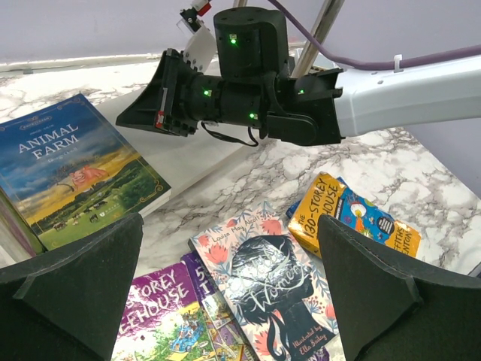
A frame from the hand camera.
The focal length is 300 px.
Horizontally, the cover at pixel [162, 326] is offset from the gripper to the left.
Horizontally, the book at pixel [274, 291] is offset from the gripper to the right.
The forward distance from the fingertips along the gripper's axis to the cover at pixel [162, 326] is 0.9 cm.
